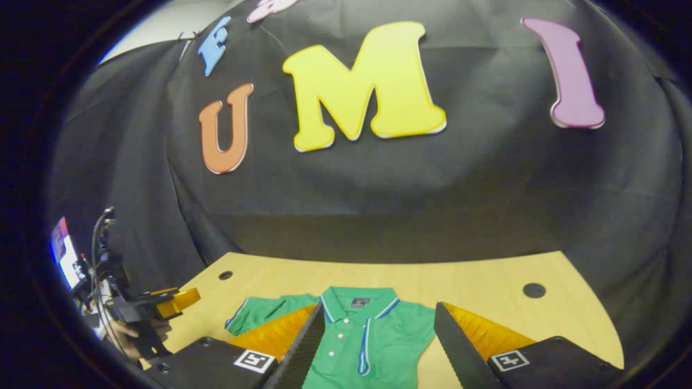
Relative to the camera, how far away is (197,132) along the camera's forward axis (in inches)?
26.75

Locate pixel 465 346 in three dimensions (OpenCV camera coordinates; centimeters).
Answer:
(5.3, 8.1, 7.1)

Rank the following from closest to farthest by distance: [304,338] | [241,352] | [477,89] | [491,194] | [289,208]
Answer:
1. [241,352]
2. [304,338]
3. [477,89]
4. [491,194]
5. [289,208]

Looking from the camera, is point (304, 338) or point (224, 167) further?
point (224, 167)

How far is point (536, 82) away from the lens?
0.840 ft

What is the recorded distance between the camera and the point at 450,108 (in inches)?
14.30

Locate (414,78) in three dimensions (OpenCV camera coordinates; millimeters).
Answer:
(125, -265, 379)

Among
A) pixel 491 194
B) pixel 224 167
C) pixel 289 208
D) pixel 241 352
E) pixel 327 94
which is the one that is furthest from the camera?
pixel 224 167

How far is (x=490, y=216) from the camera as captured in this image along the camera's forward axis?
1.289 ft

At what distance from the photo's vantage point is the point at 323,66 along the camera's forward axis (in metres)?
0.455

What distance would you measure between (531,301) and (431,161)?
37.8 cm

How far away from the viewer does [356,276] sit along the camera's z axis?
52.3 cm

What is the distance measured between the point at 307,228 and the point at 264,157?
24.8cm

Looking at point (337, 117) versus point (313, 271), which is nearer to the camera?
point (337, 117)

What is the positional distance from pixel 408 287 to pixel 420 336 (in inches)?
6.16

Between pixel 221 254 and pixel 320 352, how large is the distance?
698mm

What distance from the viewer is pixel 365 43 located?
1.312ft

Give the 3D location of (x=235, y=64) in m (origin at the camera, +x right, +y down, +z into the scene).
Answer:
(-0.396, -0.503, 0.567)

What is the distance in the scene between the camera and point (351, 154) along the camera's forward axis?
47.7cm

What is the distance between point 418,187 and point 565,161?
0.326m

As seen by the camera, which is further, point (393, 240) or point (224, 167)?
point (224, 167)

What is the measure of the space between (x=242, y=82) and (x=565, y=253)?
3.485 ft

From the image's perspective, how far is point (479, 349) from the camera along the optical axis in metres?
0.065
